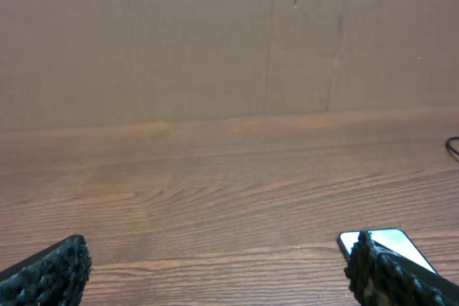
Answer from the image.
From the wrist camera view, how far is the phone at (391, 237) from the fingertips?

~28.0 cm.

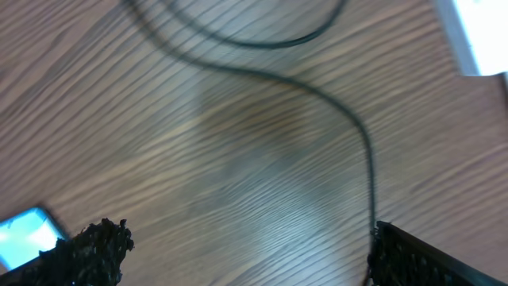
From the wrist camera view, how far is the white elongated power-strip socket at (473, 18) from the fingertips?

~23.5 cm.

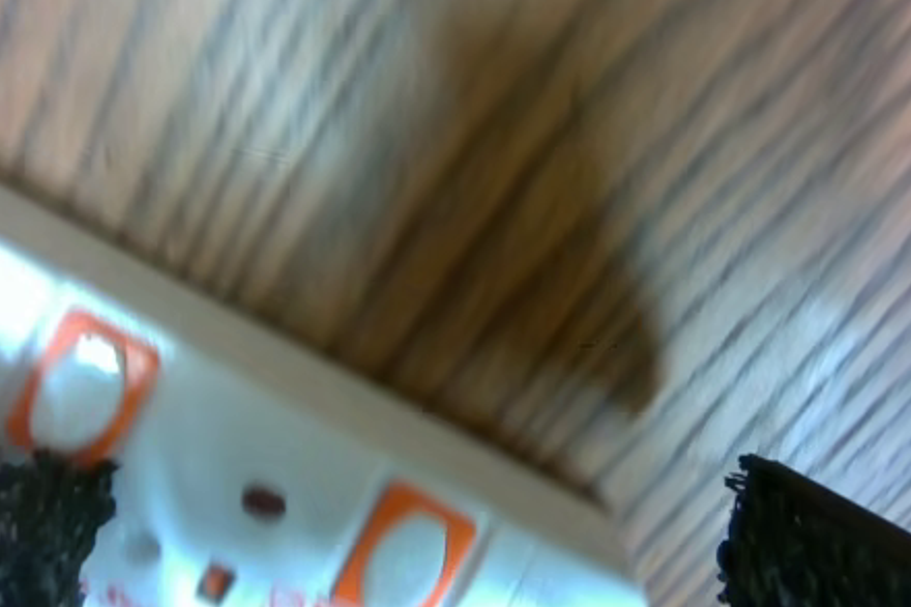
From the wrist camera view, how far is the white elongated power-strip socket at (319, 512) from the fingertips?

~1.5 cm.

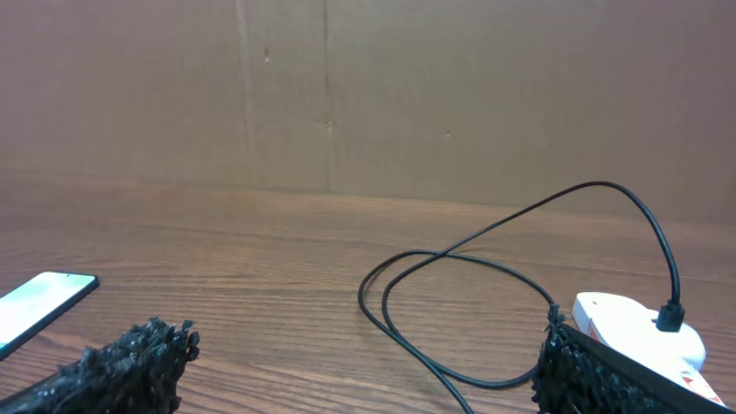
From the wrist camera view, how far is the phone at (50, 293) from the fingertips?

~44.7 cm.

